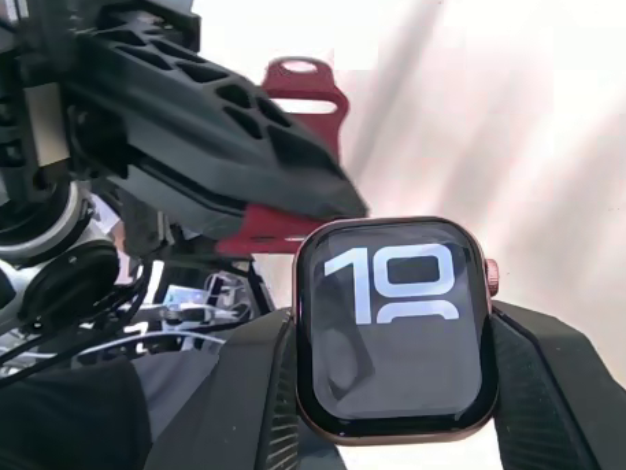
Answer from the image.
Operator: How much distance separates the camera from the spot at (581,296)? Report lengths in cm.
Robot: 12.9 cm.
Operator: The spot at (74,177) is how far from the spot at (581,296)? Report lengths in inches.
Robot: 4.9 in.
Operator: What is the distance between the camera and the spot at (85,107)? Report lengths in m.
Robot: 0.118 m.
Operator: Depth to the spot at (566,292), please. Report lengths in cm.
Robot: 13.3 cm.
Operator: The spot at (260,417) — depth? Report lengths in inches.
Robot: 2.6 in.
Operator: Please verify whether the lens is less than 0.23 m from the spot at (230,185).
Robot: Yes.
